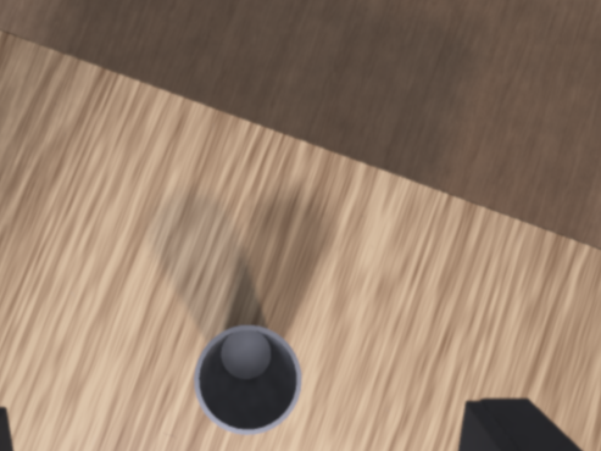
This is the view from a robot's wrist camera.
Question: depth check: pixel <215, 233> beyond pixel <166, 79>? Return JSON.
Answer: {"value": false}

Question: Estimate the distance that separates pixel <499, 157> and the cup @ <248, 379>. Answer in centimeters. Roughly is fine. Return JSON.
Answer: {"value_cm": 105}

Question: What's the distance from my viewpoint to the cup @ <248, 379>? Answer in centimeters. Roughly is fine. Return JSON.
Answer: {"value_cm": 40}

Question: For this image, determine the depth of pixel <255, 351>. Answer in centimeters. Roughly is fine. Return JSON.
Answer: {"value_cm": 40}

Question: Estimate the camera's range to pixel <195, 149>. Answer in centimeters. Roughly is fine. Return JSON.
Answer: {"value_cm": 42}

